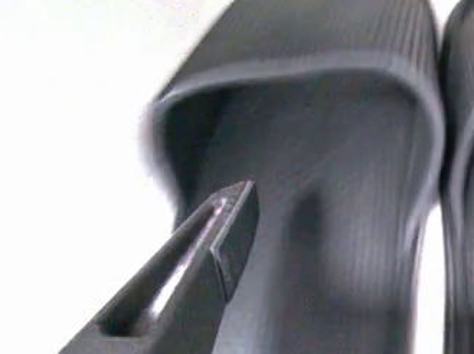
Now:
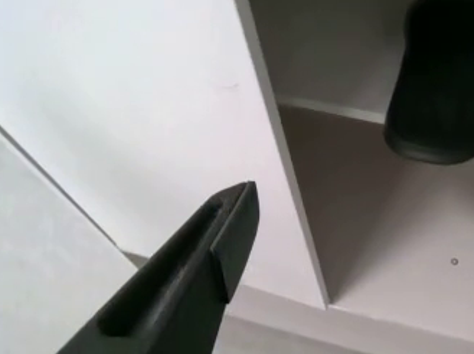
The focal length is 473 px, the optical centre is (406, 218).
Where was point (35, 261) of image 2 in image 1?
out of view
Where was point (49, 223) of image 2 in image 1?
out of view
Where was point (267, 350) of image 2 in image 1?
out of view
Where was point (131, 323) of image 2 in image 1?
on the gripper
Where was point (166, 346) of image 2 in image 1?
on the gripper
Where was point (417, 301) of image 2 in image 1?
out of view
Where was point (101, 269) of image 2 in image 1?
out of view
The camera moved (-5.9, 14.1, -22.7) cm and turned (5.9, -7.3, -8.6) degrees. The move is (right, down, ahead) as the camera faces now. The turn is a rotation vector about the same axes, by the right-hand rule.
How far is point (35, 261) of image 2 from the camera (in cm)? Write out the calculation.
Match in image 1: out of view, so can't triangulate
Estimated depth: about 70.7 cm
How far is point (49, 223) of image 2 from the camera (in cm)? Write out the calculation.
Match in image 1: out of view, so can't triangulate
Estimated depth: about 73.7 cm
